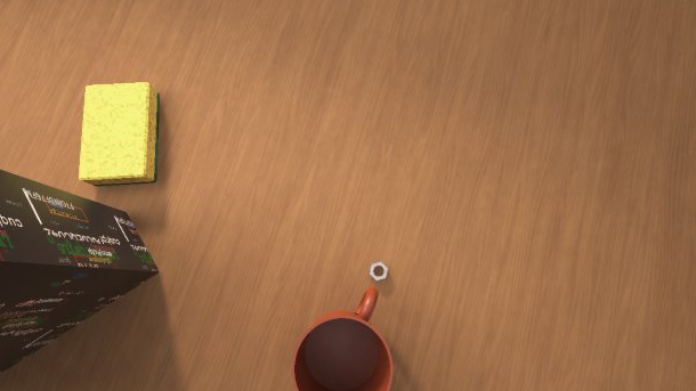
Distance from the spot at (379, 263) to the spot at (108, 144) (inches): 11.4 inches
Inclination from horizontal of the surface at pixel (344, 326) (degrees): 0 deg
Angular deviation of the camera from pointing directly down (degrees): 11 deg
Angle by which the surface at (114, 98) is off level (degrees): 0 deg
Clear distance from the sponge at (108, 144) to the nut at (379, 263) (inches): 9.3 inches
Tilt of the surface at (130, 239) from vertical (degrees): 0 deg
